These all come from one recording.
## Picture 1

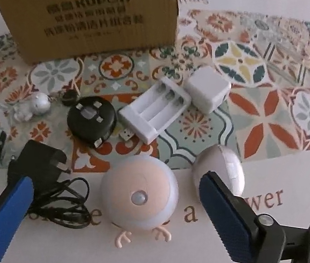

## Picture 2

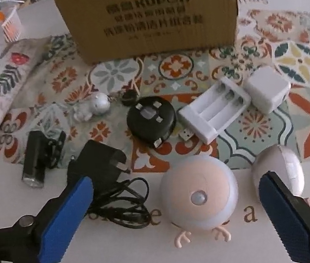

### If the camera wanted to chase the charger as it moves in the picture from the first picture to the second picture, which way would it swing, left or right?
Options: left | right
right

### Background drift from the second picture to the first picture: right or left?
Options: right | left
left

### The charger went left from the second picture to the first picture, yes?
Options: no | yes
yes

